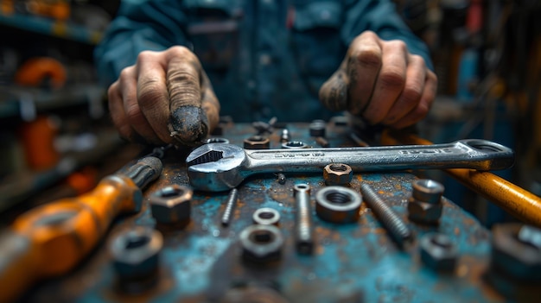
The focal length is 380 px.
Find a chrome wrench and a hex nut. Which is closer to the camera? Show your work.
Chrome wrench: pixel (313, 160), depth ≈ 30.4 cm
Hex nut: pixel (136, 258), depth ≈ 18.6 cm
Comparison: 18.6 < 30.4
Closer: hex nut
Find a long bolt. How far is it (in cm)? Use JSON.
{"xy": [303, 220], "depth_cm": 22.6}
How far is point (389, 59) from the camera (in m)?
0.39
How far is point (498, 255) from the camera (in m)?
0.19
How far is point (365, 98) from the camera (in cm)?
39.1
